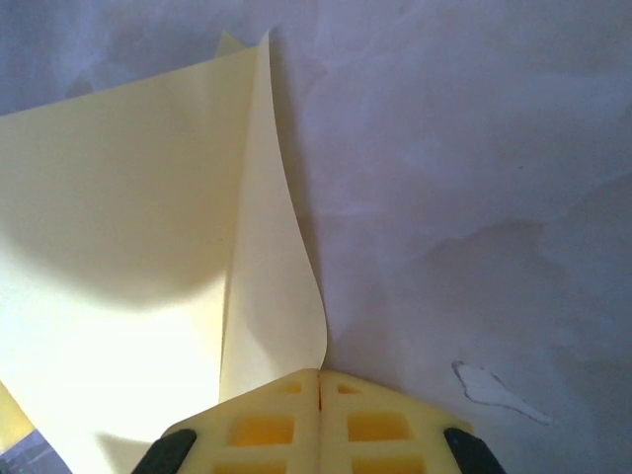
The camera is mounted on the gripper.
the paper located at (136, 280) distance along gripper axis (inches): 0.8
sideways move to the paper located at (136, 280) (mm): left 48
